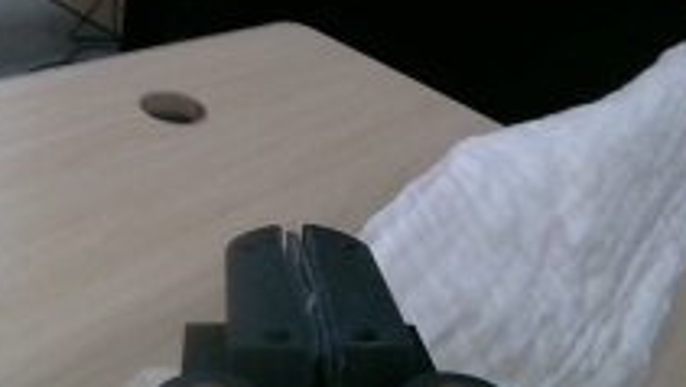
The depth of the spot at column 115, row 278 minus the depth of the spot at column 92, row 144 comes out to -0.094 m.
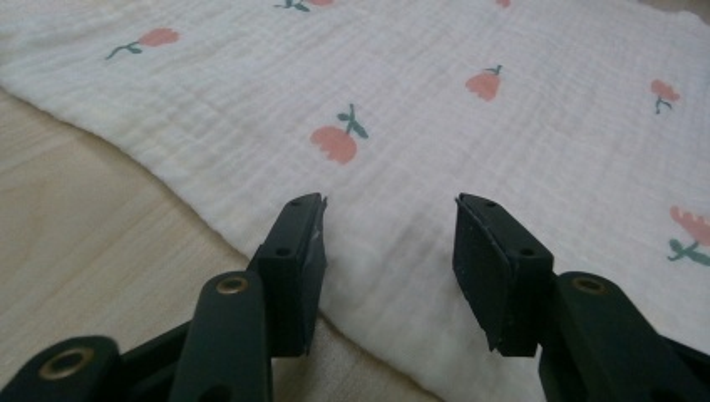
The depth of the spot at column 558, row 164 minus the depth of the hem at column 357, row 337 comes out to 0.046 m.
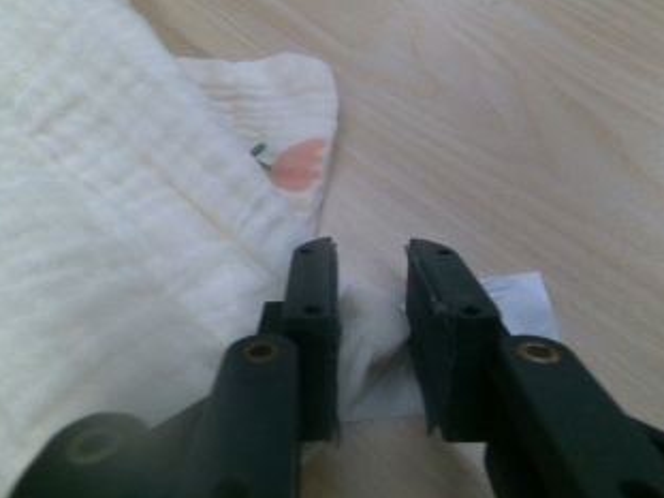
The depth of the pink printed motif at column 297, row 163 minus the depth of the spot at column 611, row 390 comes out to 0.029 m.
